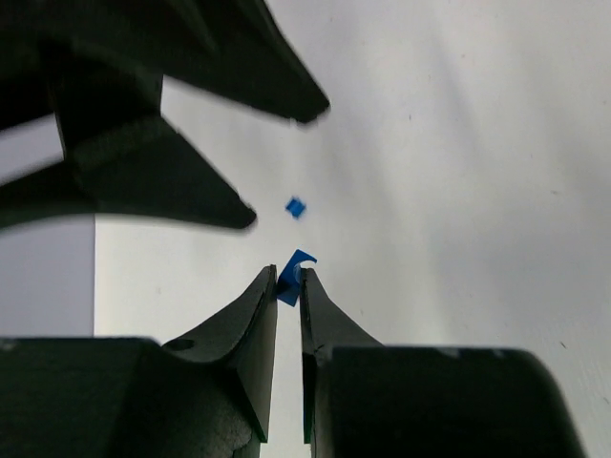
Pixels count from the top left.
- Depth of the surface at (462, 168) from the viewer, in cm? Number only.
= 31.3
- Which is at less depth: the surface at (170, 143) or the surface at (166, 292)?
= surface at (170, 143)
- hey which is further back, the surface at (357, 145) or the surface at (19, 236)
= surface at (19, 236)
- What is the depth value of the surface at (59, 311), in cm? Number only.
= 50.9
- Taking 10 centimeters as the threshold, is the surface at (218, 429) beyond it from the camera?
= no
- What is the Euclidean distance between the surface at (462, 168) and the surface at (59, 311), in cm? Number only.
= 53.4
